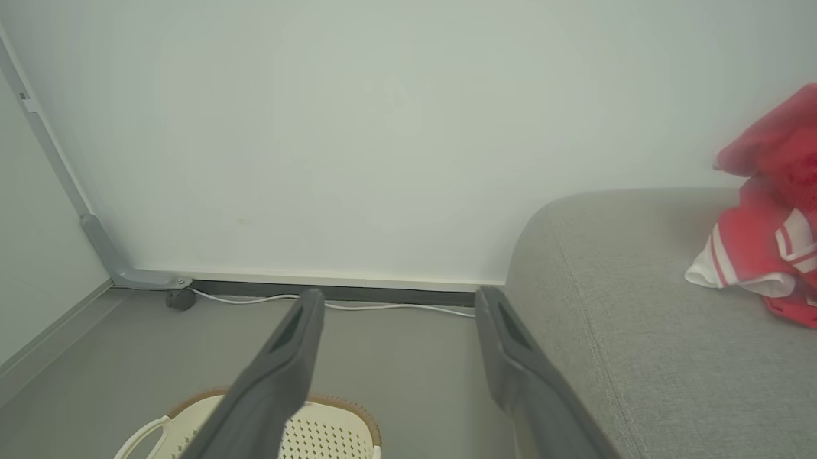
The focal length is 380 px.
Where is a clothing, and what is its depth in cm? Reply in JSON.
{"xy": [807, 213], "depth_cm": 27.0}
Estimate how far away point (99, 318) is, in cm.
93.7
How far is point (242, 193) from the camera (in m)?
0.813
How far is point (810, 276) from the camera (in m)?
0.259
